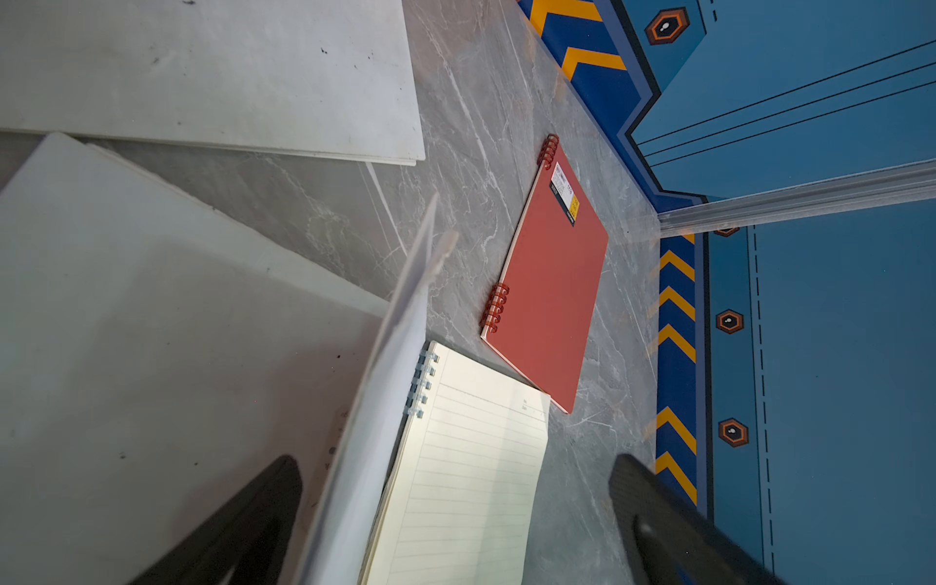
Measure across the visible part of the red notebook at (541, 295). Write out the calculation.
True size ≈ 25.8 cm
Opposite edges: (525, 376), (569, 163)
Apparent size = √((569 - 525)² + (376 - 163)²) = 217 px
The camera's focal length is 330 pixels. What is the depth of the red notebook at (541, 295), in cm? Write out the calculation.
Distance = focal length × true size / apparent size = 330 × 25.8 / 217 = 39.2 cm
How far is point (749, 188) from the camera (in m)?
0.64
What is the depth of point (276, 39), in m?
0.18
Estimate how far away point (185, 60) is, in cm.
15.3
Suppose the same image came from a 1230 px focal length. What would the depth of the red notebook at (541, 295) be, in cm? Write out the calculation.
Distance = focal length × true size / apparent size = 1230 × 25.8 / 217 = 146.2 cm
